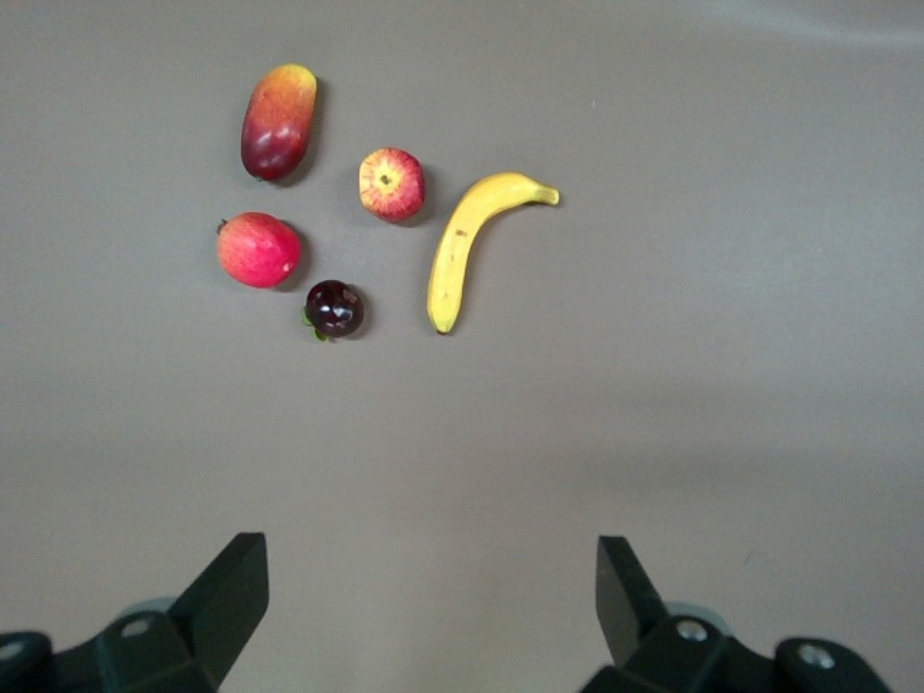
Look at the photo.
* **grip width for the dark red round fruit at (332, 303):** 5.9 cm
* **grip width for the elongated red-and-yellow fruit at (280, 109):** 6.4 cm
* **grip width for the apple at (393, 191):** 6.2 cm
* **physical length of the elongated red-and-yellow fruit at (280, 109):** 11.7 cm
* **3D dist the elongated red-and-yellow fruit at (280, 109) to the apple at (393, 191):** 14.2 cm
* **the apple at (393, 191) z distance from camera:** 54.9 cm
